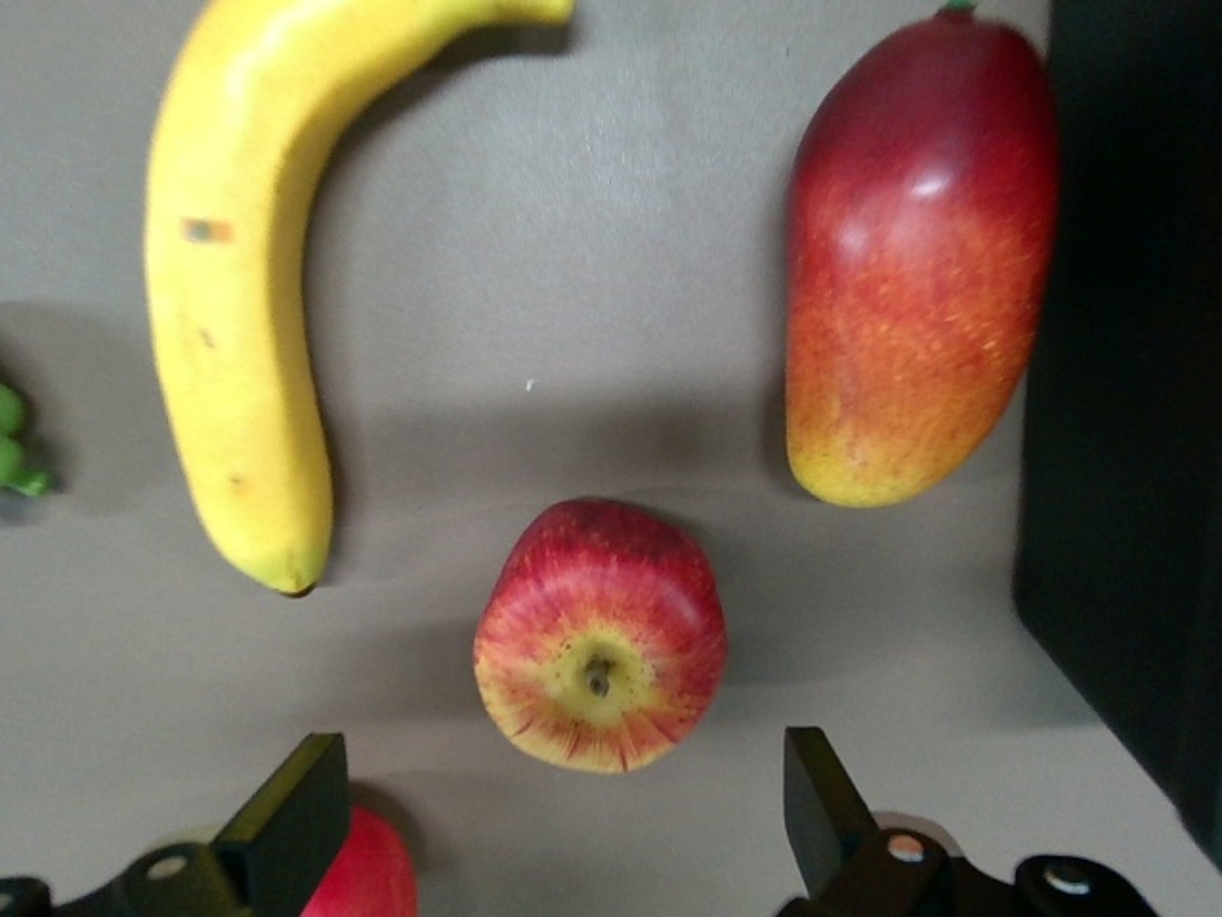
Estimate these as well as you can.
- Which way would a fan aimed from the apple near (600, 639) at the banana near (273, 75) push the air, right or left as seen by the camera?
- left
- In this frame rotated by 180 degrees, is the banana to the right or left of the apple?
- right
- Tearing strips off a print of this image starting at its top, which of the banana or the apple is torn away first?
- the banana
